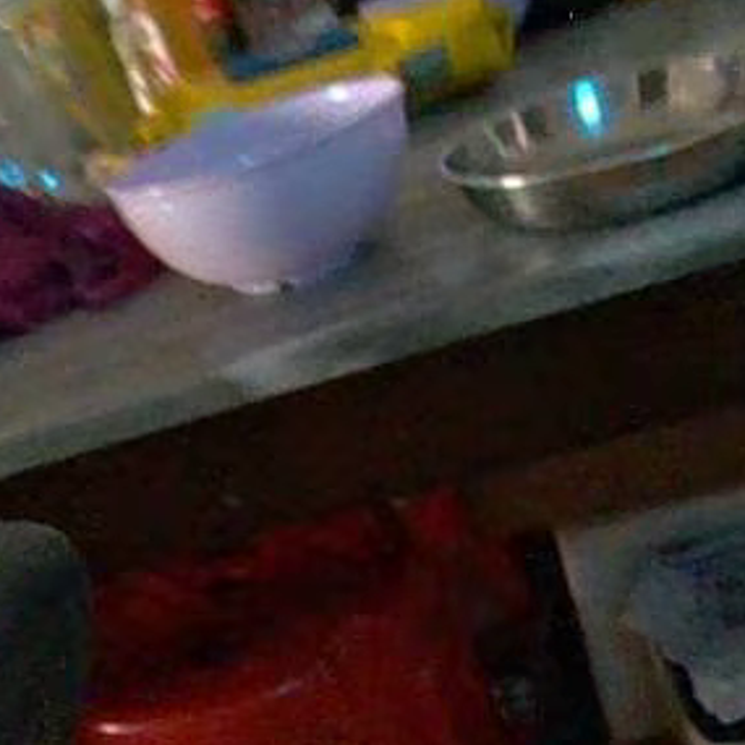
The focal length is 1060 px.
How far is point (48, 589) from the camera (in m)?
0.09
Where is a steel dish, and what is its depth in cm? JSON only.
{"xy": [686, 105], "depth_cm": 46.9}
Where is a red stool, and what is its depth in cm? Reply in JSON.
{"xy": [333, 701], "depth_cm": 67.6}
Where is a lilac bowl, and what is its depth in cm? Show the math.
Pixel: (262, 202)
Edges: (137, 232), (400, 162)
Span in the image = sqrt((400 - 137)**2 + (232 - 162)**2) = 272 px
True span ~ 11.5 cm
Depth = focal length * true span / span in the image = 1060 * 11.5 / 272 = 44.8 cm
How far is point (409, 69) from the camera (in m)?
0.67
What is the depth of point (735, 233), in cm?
38.0
